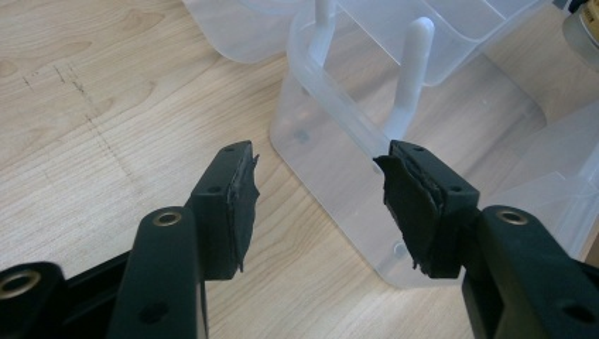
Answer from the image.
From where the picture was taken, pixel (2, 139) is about 20.2 cm away.
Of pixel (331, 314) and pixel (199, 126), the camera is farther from pixel (199, 126).
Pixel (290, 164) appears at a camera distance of 24.0 cm.
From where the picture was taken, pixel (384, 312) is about 21.8 cm away.
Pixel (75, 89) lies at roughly 22.8 cm from the camera.
